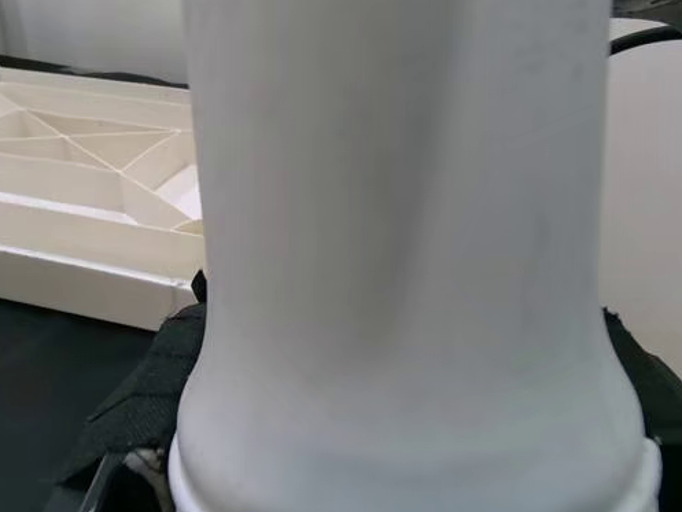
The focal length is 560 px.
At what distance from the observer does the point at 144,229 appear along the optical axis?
32.2 centimetres

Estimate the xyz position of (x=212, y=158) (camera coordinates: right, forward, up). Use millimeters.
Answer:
(-15, 63, 11)

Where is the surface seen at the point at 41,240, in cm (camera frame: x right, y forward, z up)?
(-17.6, 32.9, 0.9)

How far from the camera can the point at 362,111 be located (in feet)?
0.18

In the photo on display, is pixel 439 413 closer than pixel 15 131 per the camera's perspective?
Yes

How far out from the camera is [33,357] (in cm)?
28.8

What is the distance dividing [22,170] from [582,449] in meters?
0.47

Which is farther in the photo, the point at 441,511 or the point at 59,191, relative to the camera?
the point at 59,191

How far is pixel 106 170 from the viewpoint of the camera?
1.376 feet

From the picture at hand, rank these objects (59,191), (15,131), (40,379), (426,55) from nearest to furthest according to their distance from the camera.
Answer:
1. (426,55)
2. (40,379)
3. (59,191)
4. (15,131)

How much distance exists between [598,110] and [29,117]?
58.1 centimetres

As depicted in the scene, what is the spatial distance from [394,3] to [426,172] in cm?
1.6

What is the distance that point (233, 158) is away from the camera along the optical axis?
0.198 ft

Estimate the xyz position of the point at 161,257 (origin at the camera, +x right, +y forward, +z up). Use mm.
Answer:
(-103, 321, -1)

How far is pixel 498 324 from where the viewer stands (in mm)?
61

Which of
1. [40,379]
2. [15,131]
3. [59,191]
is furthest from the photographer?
[15,131]

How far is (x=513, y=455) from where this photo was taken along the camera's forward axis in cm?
6.1

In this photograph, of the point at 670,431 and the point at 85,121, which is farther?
the point at 85,121

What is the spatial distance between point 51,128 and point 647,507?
1.829 feet

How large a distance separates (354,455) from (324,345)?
0.01 metres

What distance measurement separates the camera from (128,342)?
304mm

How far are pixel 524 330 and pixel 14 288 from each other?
33.7 centimetres

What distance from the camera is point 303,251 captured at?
0.195 feet
